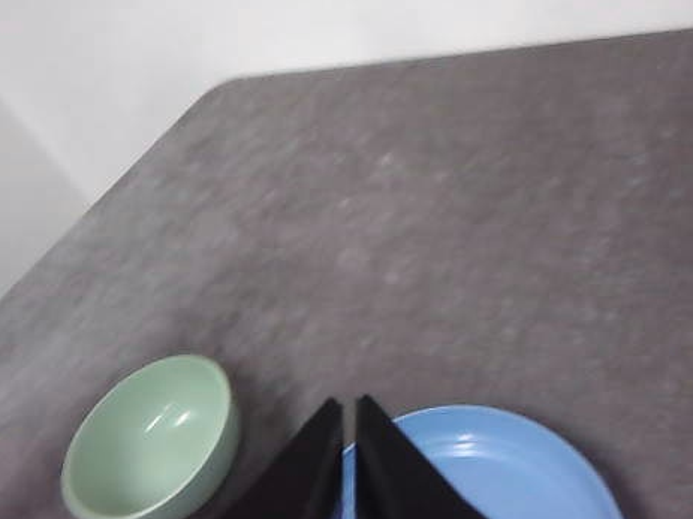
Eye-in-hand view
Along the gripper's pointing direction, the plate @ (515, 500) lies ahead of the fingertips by 21.8 centimetres.
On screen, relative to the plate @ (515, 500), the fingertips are higher.
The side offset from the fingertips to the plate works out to 10.0 centimetres to the right.
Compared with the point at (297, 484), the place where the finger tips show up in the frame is higher.
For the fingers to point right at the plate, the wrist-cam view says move down.
